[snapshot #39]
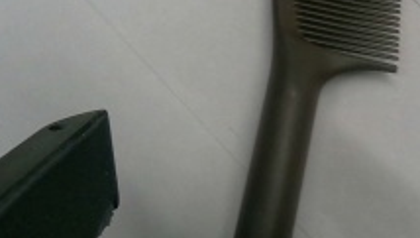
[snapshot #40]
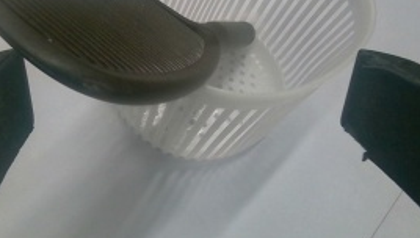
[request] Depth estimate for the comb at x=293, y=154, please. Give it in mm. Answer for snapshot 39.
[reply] 140
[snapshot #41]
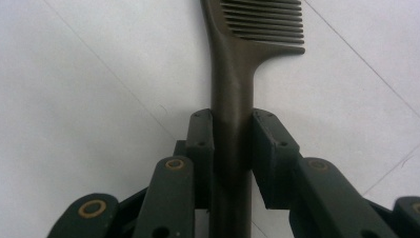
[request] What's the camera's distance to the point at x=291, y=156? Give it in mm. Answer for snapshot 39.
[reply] 140
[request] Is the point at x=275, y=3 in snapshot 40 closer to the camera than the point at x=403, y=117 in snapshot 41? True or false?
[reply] False.
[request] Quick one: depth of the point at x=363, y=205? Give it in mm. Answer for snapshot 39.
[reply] 144
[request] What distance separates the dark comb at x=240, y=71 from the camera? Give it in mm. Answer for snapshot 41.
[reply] 89
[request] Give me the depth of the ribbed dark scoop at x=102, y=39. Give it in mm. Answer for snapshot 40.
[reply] 85
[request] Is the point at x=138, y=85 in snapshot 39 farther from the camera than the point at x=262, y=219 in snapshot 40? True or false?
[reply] False.
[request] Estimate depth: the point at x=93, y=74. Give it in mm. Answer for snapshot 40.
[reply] 68
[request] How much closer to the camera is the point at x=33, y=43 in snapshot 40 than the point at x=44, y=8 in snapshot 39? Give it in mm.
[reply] 117
